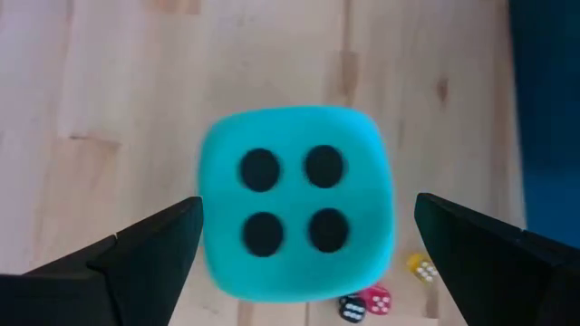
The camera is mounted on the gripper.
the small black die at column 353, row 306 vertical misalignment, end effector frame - 0.091 m down
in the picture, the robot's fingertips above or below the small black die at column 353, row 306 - above
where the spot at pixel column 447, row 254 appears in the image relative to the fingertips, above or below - below
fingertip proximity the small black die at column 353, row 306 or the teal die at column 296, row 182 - the teal die
